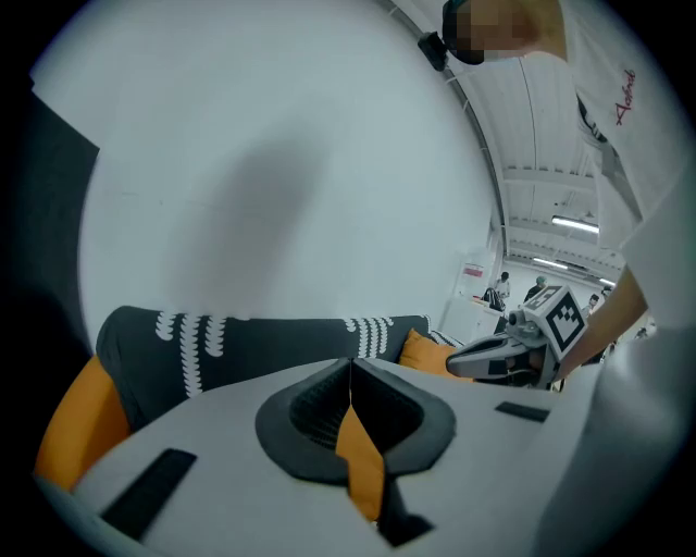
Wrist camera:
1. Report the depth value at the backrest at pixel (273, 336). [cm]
roughly 45.0 cm
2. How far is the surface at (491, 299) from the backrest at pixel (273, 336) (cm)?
roughly 279.9 cm
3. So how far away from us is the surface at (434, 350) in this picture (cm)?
roughly 76.0 cm
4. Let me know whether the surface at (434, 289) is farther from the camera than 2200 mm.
no
